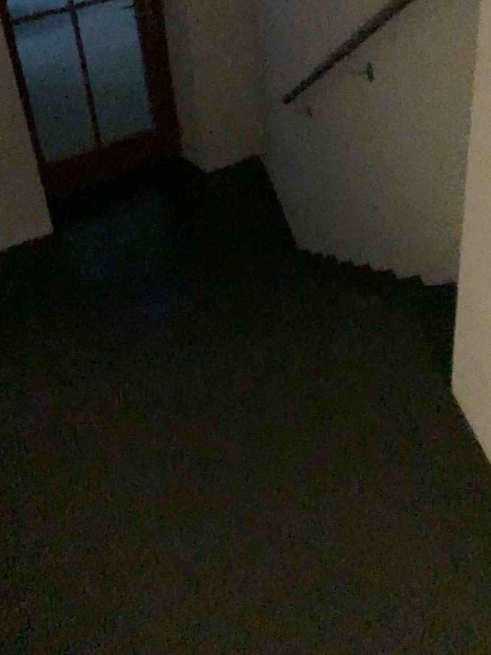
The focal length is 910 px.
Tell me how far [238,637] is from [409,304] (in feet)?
3.91

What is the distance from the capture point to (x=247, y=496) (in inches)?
68.4

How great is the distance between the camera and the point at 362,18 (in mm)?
2824

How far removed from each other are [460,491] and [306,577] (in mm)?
333

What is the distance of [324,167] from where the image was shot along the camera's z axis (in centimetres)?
372

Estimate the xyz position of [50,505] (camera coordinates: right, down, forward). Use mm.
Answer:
(-365, 332, 1760)

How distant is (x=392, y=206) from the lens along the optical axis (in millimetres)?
2939

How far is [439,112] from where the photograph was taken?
7.65 ft

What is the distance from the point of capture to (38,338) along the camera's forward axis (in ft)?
8.45

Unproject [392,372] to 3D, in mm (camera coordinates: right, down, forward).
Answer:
(318, 97, 1970)

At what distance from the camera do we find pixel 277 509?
5.61ft

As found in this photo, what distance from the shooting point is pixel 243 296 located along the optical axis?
3.14 metres

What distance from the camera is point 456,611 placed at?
152cm

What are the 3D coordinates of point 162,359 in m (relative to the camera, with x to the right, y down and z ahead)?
(-0.19, 0.07, 2.08)
